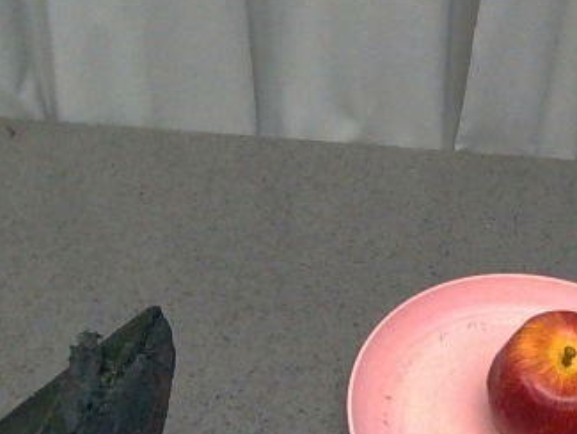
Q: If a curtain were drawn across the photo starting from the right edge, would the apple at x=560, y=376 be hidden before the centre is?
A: yes
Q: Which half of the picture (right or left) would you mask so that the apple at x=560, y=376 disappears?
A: right
